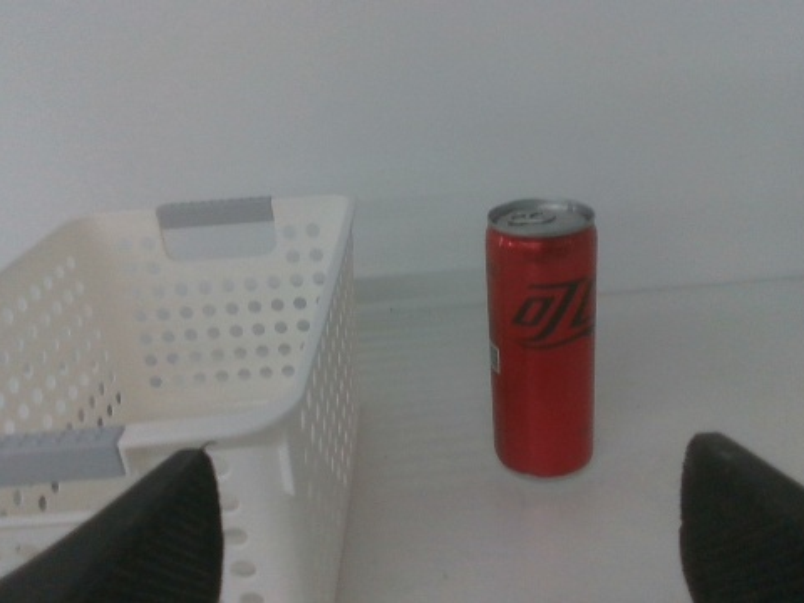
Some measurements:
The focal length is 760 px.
### Tell me the gap between the fingertips and the red can @ (540,231).
[a] 252 mm [b] 147 mm
[a] 252 mm

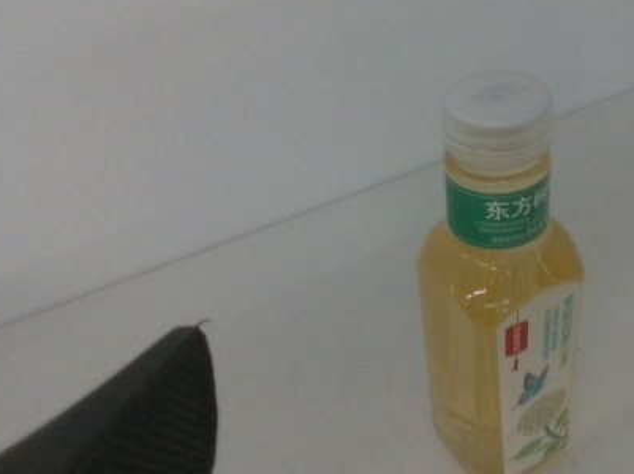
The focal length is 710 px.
### Tell me the gap between the fingertips and the bottle @ (500,266).
[a] 162 mm [b] 83 mm
[a] 162 mm

